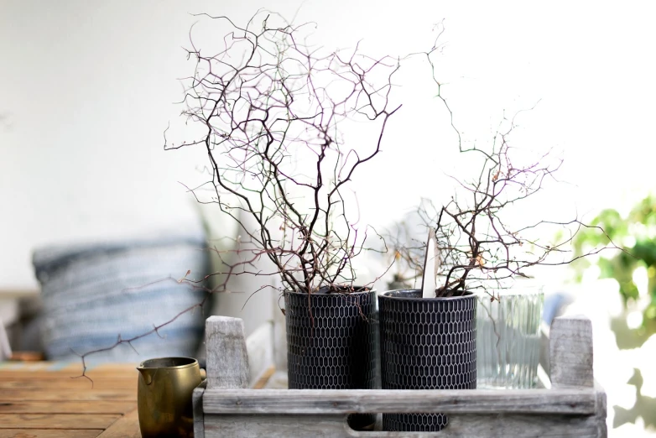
What length does the short black planter located at (425, 350) have, in cm? Roughly is fine.
14cm
Give your best guess for how wide the short black planter located at (425, 350) is. Answer in cm. Roughly is fine.
10cm
Jaw opening for the ribbed glass vase, in cm? Roughly is fine.
7cm
Actual length of the wooden plank of tray located at (401, 402), please. Answer in cm. Roughly is fine.
39cm
How much does the brass pitcher measure along its longest side, in cm? Roughly is fine.
9cm
Would a ruler show the brass pitcher as wider than 10cm?
no
Depth-wise, the gray wooden crate or the ribbed glass vase: which comes first?
the gray wooden crate
Along whichever side is longest, how long is the gray wooden crate, in cm? Roughly is fine.
41cm
